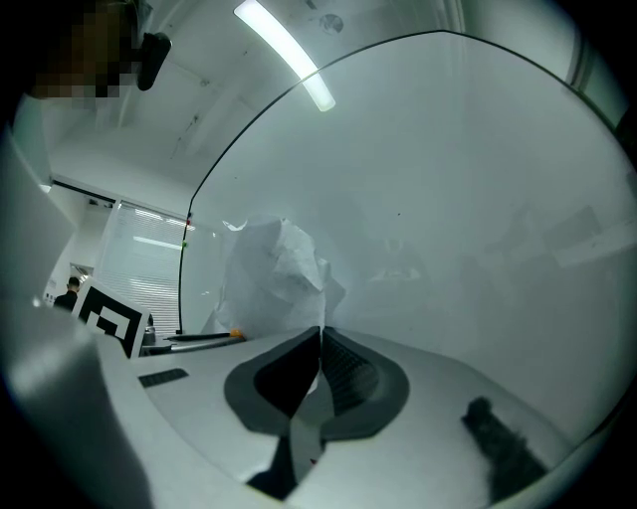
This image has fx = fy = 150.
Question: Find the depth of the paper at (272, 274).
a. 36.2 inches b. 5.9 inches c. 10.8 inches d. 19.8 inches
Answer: b. 5.9 inches

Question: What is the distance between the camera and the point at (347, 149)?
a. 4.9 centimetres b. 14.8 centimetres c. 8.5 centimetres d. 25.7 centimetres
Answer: b. 14.8 centimetres

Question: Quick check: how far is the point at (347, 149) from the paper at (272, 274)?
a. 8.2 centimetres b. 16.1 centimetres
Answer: b. 16.1 centimetres

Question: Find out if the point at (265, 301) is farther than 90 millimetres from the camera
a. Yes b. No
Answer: a. Yes

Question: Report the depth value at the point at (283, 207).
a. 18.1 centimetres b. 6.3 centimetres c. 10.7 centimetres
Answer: a. 18.1 centimetres

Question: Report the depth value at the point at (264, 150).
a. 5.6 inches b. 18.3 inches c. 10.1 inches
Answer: c. 10.1 inches

